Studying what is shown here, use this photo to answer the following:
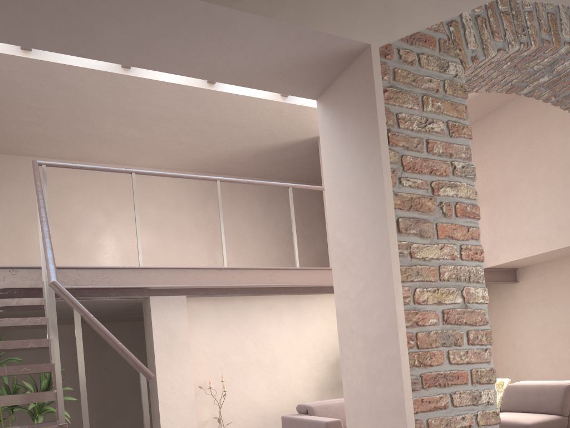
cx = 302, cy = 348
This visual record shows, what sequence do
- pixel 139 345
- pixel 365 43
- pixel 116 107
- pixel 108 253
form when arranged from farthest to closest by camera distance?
pixel 139 345
pixel 108 253
pixel 116 107
pixel 365 43

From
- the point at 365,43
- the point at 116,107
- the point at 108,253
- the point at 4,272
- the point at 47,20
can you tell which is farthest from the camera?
the point at 108,253

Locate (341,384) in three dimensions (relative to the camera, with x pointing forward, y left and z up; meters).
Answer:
(6.75, -0.53, -0.47)

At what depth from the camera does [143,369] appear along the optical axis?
2.78 metres

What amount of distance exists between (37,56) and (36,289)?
2.29 metres

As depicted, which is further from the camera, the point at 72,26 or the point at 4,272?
the point at 4,272

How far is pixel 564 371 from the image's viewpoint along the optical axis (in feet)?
22.5

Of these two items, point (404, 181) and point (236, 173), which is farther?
point (236, 173)

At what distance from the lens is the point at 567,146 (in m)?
5.89

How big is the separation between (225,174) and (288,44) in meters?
6.73

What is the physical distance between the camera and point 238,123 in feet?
21.1

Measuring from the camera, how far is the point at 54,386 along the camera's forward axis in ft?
11.0

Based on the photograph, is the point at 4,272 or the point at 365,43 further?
the point at 4,272

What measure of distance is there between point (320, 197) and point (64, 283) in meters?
5.38

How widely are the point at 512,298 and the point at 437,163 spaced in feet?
20.6

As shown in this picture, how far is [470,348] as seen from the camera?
1864mm

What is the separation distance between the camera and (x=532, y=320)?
7.24 m

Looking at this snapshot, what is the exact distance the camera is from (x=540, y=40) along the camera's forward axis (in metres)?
2.17

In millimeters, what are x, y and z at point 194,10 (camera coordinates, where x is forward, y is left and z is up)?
(1489, 317, 998)

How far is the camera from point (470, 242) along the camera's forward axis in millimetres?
1903

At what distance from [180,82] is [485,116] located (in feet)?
13.3

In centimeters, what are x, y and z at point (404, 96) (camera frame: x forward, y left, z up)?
(179, -36, 89)

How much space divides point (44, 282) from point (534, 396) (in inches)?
191
